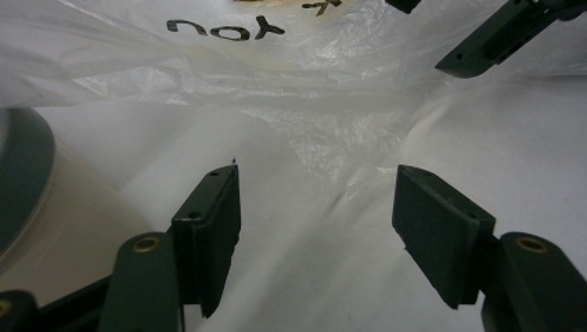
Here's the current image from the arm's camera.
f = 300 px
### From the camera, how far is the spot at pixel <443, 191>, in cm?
About 8.0 cm from the camera.

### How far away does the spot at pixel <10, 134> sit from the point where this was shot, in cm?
The camera is 7.8 cm from the spot at pixel <10, 134>.

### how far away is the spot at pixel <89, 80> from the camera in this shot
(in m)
Depth: 0.219 m.

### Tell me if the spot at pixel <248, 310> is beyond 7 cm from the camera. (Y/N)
Y

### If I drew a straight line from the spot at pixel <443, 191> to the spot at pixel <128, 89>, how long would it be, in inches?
~8.4 in

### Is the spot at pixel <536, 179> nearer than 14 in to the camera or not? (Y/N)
Y

